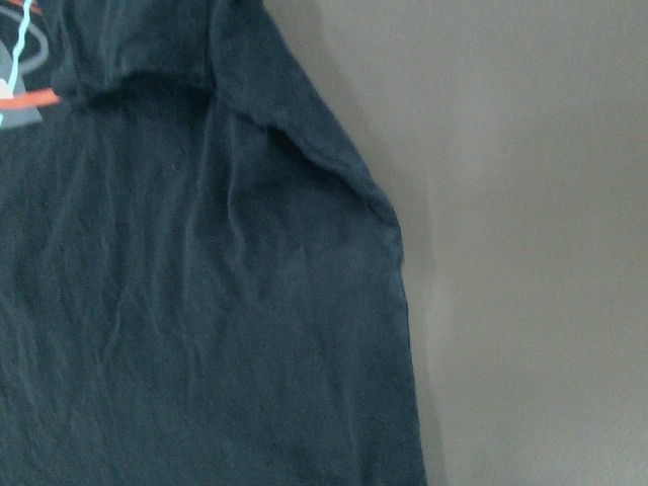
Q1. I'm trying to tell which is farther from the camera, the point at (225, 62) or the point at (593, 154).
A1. the point at (225, 62)

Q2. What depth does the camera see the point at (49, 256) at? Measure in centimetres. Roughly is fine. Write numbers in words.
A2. twenty-eight centimetres

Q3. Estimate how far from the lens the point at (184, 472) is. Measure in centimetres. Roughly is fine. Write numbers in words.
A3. twenty-nine centimetres

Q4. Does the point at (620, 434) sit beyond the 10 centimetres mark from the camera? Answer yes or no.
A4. yes

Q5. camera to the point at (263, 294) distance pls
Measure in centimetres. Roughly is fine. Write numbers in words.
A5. twenty-five centimetres

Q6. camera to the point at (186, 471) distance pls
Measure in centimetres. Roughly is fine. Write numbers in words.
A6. twenty-nine centimetres

